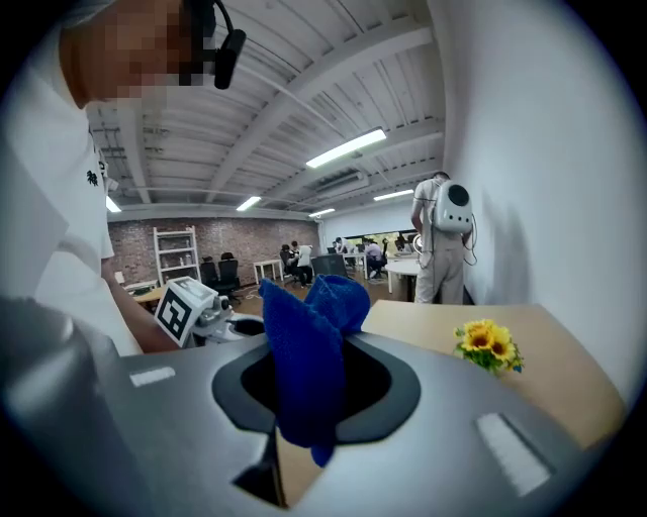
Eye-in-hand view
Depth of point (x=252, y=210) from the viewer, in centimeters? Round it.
roughly 450 cm
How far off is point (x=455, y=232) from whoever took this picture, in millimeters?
roughly 929 mm
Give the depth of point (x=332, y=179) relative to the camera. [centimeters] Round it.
roughly 370 cm
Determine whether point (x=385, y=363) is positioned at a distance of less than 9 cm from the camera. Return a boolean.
true
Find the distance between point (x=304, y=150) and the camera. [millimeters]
roughly 2408 mm
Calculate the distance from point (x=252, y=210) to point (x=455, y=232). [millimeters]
roughly 4980 mm
